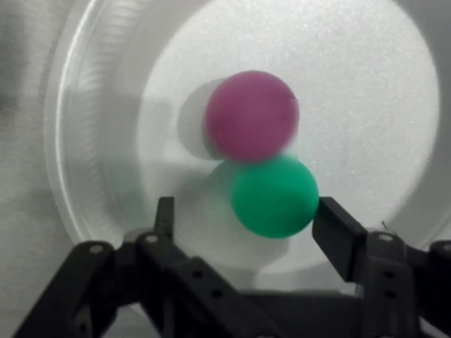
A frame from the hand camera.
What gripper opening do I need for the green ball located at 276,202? 0.039 metres
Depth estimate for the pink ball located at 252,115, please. 0.139 metres
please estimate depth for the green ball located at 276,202 0.153 metres
